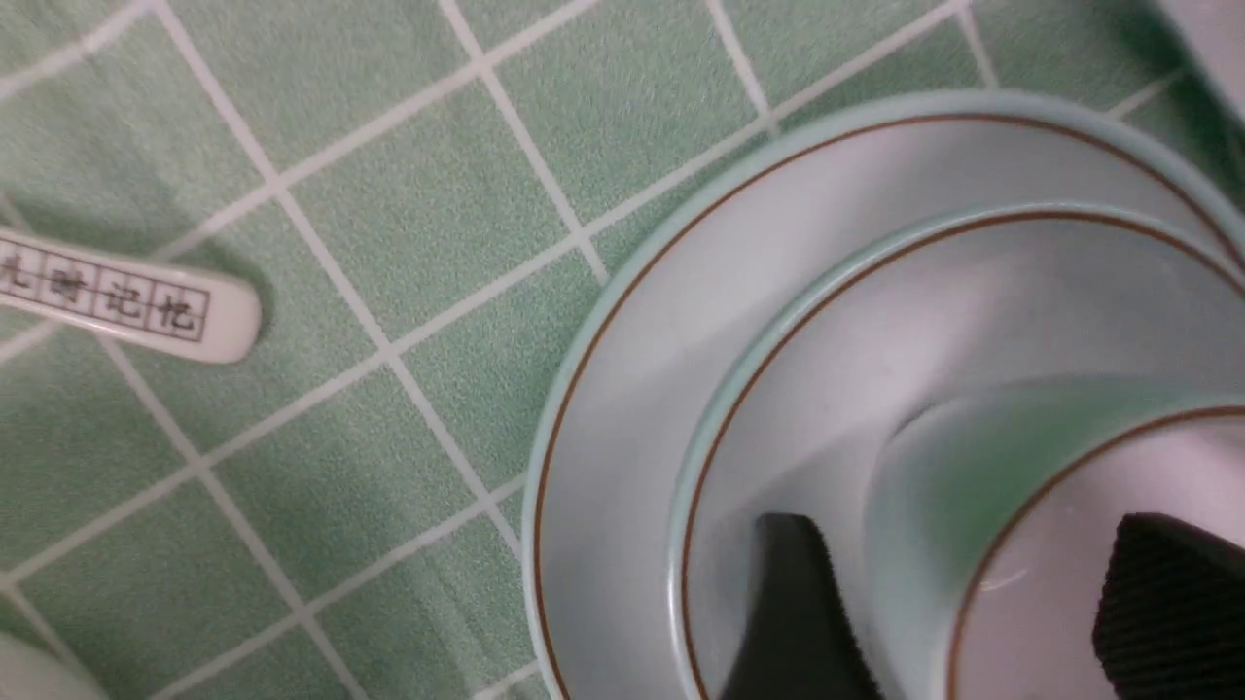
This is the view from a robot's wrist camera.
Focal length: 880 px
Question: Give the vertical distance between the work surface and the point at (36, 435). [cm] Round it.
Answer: About 0 cm.

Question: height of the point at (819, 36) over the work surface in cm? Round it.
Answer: About 0 cm.

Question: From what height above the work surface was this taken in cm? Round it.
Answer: About 18 cm.

